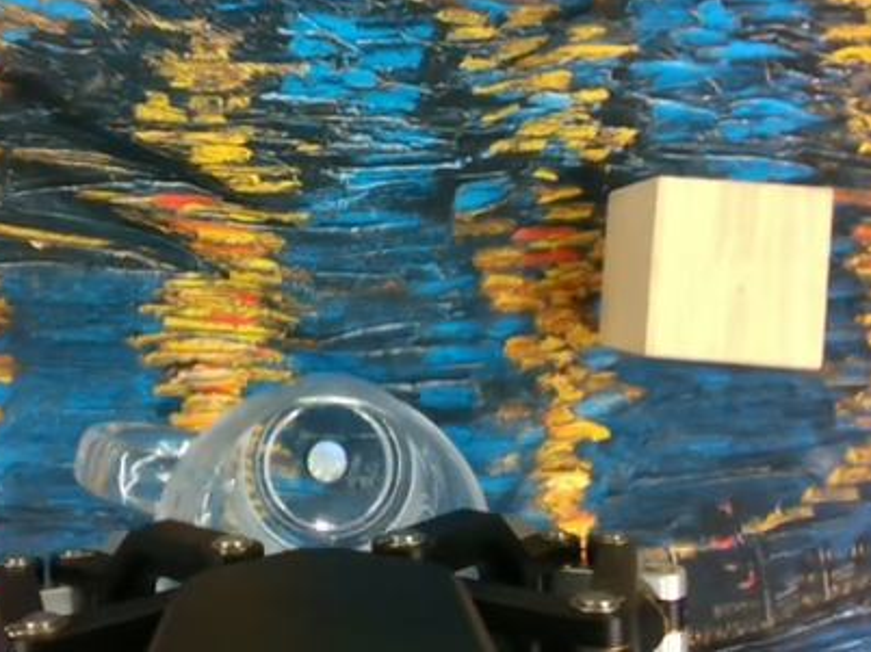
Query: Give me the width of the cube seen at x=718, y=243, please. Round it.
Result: To fit around the cube seen at x=718, y=243, the fingers should spread 8cm.
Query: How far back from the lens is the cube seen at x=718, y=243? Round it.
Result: Measured from the camera, the cube seen at x=718, y=243 is 33cm away.
